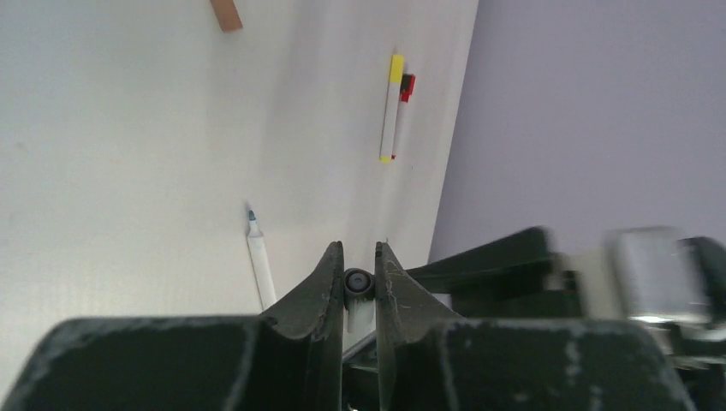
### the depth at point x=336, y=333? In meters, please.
Estimated at 0.089 meters.

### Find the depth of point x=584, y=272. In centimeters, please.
Around 18.9 centimeters.

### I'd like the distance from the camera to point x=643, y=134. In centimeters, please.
That's 58.2 centimeters.

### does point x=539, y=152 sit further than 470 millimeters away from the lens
Yes.

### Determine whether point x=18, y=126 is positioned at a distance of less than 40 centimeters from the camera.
Yes.

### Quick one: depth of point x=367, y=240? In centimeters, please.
I'd estimate 46.4 centimeters.

